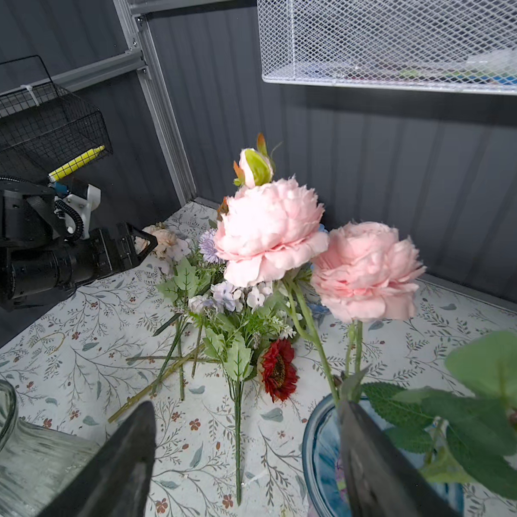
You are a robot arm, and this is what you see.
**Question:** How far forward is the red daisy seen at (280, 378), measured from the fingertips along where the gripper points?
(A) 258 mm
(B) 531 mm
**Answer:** A

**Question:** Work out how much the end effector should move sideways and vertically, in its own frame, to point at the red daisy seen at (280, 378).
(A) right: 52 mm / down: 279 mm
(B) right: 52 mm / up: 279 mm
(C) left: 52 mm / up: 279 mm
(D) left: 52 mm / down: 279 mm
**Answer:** A

